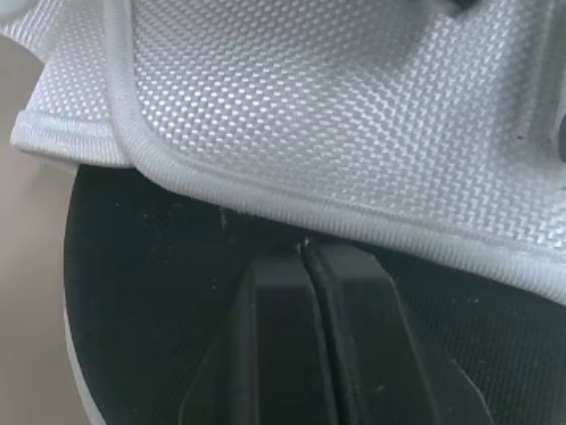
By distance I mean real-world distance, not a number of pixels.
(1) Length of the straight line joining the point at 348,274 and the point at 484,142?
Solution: I get 3.6 cm.
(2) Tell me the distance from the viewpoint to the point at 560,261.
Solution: 9.1 cm.
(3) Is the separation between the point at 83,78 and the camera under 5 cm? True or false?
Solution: False.
